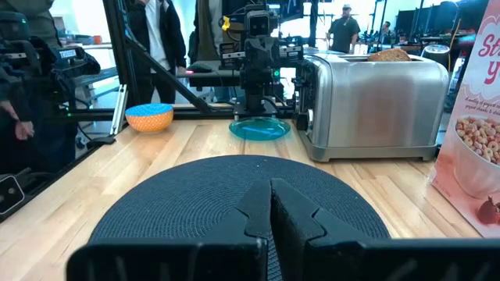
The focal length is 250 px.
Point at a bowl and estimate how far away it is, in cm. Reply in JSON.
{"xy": [150, 117], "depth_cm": 62.6}
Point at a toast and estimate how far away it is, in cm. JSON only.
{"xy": [394, 55], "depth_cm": 47.7}
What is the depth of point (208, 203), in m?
0.378
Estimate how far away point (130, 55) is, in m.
0.673
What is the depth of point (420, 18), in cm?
423.4
